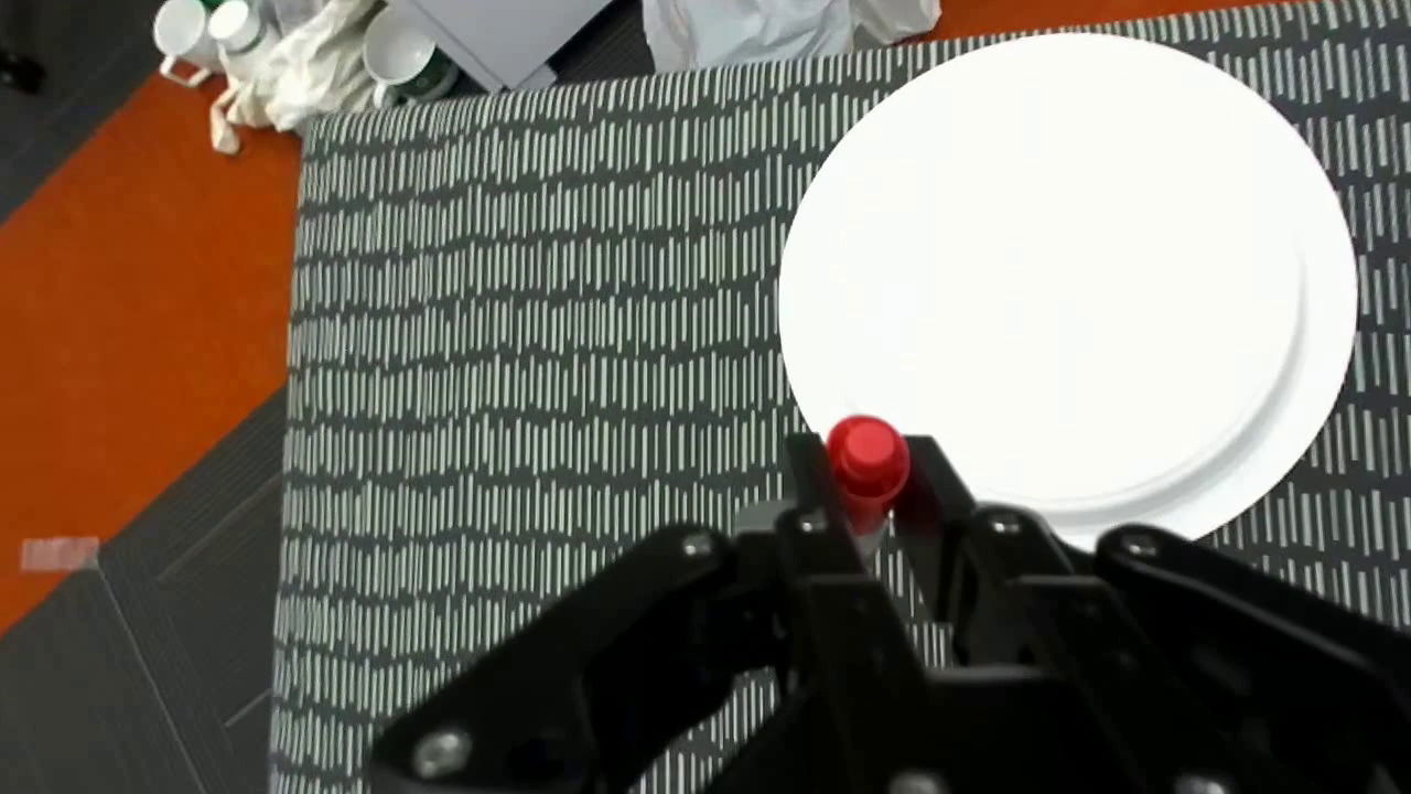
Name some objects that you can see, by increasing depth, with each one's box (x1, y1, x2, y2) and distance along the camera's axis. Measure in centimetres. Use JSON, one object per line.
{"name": "white round plate", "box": [778, 34, 1357, 549], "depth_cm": 39.0}
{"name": "white mug", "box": [362, 9, 459, 107], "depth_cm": 108.9}
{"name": "white plastic bag", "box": [211, 0, 378, 154], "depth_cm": 112.8}

